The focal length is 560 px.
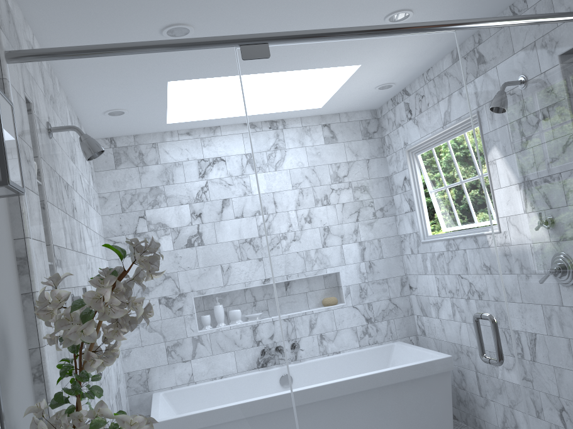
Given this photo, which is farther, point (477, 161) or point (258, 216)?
point (258, 216)

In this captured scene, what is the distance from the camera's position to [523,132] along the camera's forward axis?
5.58 metres

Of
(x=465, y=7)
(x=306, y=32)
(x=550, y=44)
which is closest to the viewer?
(x=306, y=32)

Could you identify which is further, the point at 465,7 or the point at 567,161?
the point at 567,161

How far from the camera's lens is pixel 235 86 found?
7067 millimetres

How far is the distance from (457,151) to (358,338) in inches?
90.7

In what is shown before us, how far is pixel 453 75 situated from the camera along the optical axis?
636 centimetres

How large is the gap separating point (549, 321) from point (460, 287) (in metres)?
0.93

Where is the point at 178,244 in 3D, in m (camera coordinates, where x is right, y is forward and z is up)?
(-1.23, 6.32, -0.34)

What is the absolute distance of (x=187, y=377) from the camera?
5.61m

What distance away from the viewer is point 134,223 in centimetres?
648

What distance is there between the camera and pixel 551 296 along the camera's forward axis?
15.4ft

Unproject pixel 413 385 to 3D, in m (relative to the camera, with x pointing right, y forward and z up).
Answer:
(1.10, 4.80, -1.48)

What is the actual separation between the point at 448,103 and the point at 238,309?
3.27m

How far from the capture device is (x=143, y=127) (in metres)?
6.87

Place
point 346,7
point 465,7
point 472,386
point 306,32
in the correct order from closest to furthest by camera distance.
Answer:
point 306,32, point 346,7, point 465,7, point 472,386

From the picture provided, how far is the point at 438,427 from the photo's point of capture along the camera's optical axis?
184 inches

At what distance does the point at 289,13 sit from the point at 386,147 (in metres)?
4.55

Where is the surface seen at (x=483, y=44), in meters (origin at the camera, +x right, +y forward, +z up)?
(2.19, 6.24, 1.90)

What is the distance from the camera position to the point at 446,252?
18.5 feet

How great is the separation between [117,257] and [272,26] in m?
4.35

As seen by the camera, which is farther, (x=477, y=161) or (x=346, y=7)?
(x=477, y=161)

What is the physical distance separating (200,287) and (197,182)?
134 centimetres
